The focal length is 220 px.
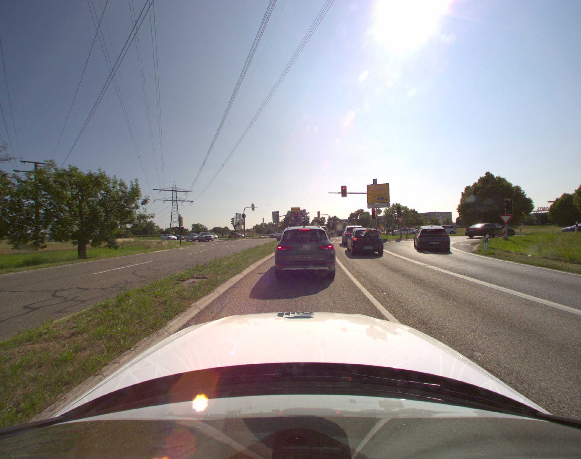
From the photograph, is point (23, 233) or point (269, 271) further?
point (23, 233)

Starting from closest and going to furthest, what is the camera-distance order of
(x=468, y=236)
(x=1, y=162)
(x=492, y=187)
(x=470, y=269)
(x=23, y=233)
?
(x=470, y=269)
(x=1, y=162)
(x=23, y=233)
(x=468, y=236)
(x=492, y=187)

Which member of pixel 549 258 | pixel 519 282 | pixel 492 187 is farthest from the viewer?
pixel 492 187

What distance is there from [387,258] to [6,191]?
58.6 ft

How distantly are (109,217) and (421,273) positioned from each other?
17284mm

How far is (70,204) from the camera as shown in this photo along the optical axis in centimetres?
1296

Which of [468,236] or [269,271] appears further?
[468,236]

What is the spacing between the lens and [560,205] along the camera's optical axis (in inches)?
2664

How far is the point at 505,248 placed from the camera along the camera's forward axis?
12.9 m

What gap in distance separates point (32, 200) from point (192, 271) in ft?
43.4

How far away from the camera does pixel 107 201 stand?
15196mm

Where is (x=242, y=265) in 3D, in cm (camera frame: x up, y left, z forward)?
(-132, 178, 827)

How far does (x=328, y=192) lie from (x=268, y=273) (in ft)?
70.2

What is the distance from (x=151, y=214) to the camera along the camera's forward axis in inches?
688

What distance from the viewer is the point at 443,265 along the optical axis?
28.1ft

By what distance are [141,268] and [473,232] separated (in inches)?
1032

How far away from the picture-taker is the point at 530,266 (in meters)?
8.01

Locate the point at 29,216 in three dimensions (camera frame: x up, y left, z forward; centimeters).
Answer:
(74, 1505, 1296)

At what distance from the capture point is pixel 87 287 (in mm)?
6150

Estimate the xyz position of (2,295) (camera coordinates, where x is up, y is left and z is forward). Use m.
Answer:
(-1.56, 6.94, 5.44)

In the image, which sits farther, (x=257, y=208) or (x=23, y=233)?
(x=257, y=208)

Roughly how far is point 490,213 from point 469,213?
277cm

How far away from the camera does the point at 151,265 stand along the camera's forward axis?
9.73 metres
